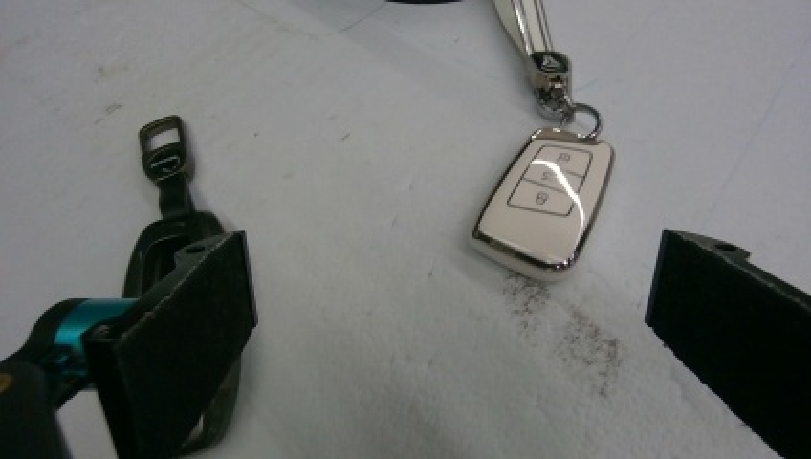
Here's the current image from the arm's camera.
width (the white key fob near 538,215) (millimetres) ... 37
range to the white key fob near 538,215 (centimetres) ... 15
